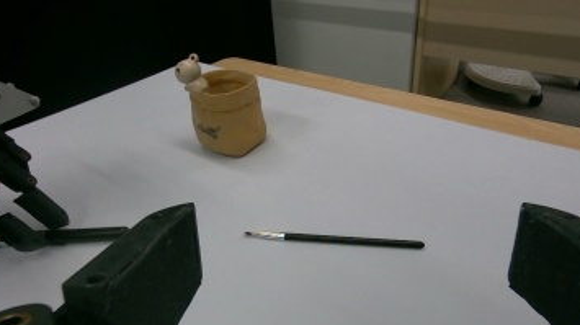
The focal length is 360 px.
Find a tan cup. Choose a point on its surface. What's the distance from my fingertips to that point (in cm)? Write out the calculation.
Where the fingertips would meet: pixel (350, 216), depth ≈ 11.2 cm
Tan cup: pixel (226, 106), depth ≈ 36.8 cm
Ahead = object depth - fingertip depth = 36.8 - 11.2 = 25.6 cm
Right of the fingertips ≈ -10.9 cm
Down from the fingertips ≈ -9.9 cm
Distance = √(ahead² + right² + down²) = √(25.6² + (-10.9)² + (-9.9)²) = 29.5 cm
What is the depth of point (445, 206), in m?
0.32
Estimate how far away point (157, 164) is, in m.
0.41
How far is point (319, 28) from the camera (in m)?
1.56
